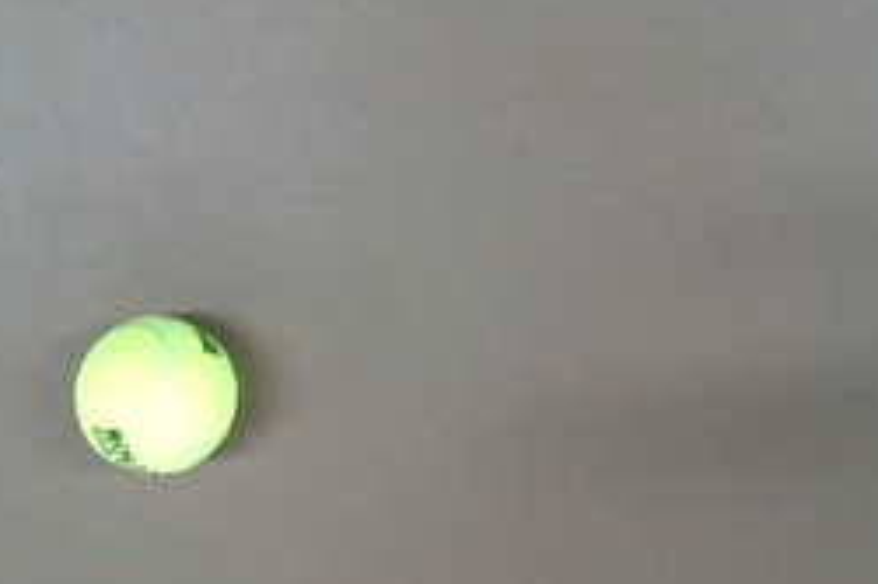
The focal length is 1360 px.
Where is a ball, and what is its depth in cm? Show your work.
Location: (155, 389)
Endpoints: (75, 395), (236, 395)
Span in the image = 236 - 75 = 161 px
Physical span ≈ 6.8 cm
Distance = focal length × physical span / span in the image = 1360 × 6.8 / 161 = 57.4 cm
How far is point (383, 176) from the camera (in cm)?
60.7
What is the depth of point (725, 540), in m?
0.623
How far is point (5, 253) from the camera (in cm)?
61.3
